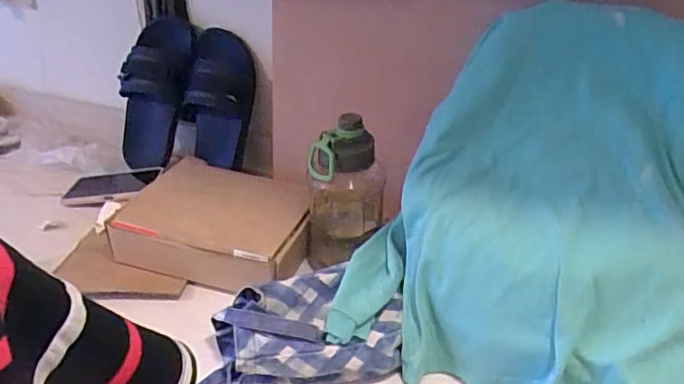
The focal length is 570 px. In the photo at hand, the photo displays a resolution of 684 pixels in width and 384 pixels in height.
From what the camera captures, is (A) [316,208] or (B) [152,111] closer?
(A) [316,208]

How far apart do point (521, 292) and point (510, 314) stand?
0.088 ft

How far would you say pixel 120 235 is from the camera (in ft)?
2.772

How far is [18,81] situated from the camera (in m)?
1.290

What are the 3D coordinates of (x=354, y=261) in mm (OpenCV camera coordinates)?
(16, 92, 754)

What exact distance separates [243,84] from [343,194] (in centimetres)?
41.9

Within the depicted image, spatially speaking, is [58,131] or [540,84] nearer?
[540,84]

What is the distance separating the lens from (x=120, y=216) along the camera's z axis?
0.858 metres

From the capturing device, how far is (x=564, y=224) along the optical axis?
0.638 meters

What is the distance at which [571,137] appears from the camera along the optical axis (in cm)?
70.4

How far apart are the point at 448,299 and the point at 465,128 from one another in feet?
0.733

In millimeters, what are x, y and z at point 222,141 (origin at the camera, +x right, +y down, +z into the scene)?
(-229, -97, 1094)

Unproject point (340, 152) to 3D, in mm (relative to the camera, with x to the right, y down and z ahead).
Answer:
(-3, -53, 773)

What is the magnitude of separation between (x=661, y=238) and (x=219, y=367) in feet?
1.765

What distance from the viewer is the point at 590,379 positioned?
1.942 feet

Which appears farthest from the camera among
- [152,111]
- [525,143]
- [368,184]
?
[152,111]

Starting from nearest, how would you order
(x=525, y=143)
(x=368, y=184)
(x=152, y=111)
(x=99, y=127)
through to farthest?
(x=525, y=143)
(x=368, y=184)
(x=152, y=111)
(x=99, y=127)

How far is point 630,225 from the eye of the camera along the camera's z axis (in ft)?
2.111

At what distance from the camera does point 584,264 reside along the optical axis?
0.615 meters

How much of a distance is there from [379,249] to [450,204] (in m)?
0.128

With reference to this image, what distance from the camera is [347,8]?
0.883m

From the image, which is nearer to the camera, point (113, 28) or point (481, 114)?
point (481, 114)

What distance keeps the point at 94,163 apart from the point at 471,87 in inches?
28.71
